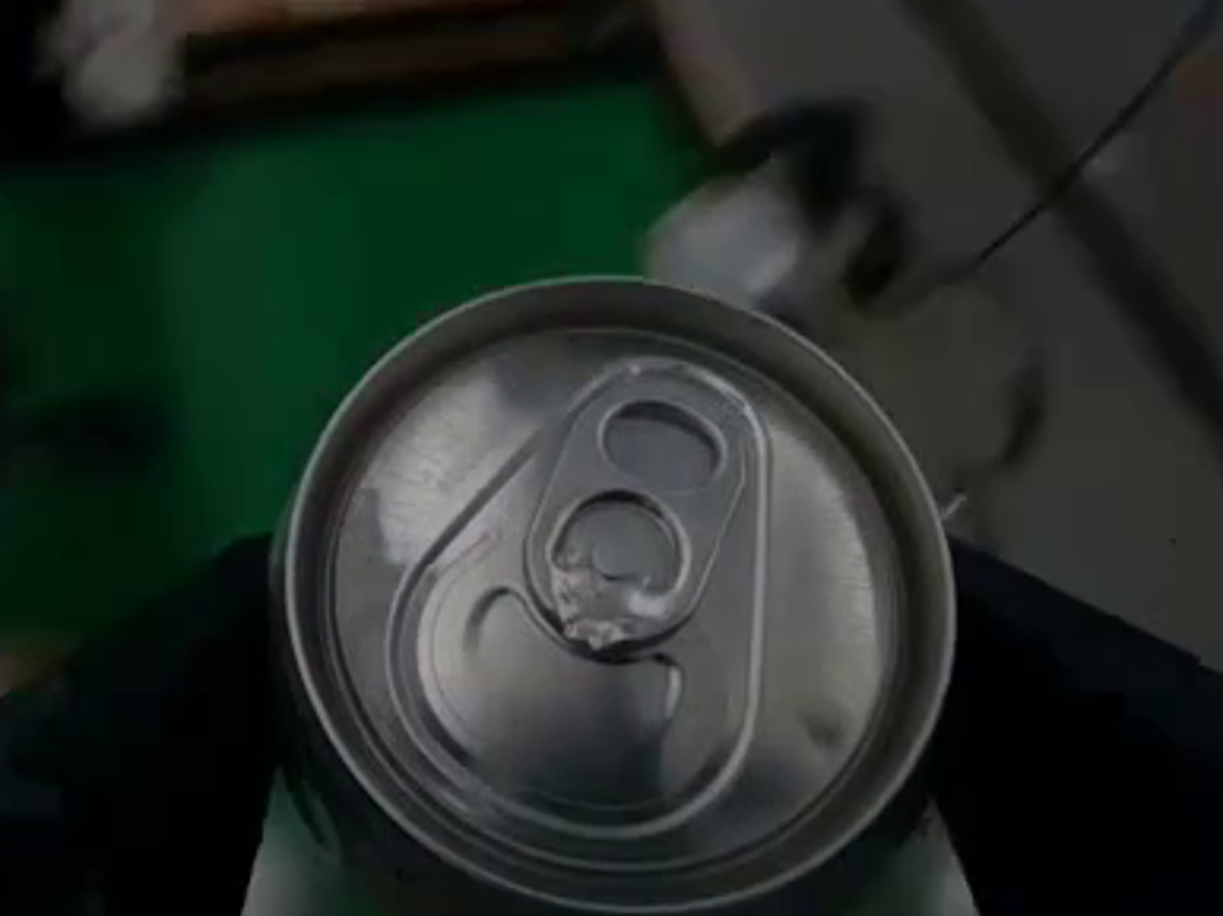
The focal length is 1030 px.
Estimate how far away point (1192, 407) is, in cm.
160.1
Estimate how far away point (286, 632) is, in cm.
8.5
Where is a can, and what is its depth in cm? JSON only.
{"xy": [616, 559], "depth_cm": 8.5}
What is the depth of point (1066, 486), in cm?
152.7
